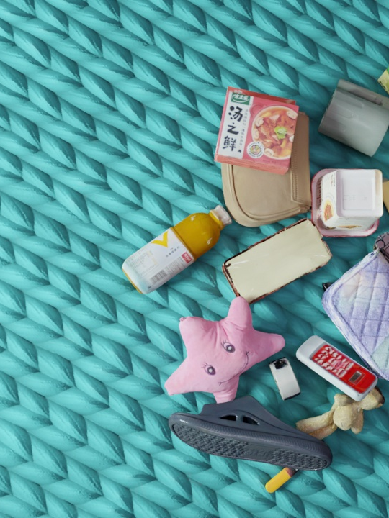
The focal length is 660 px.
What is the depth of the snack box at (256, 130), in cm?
101.5
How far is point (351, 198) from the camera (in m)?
1.022
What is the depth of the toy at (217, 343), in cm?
105.0
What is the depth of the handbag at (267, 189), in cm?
108.5
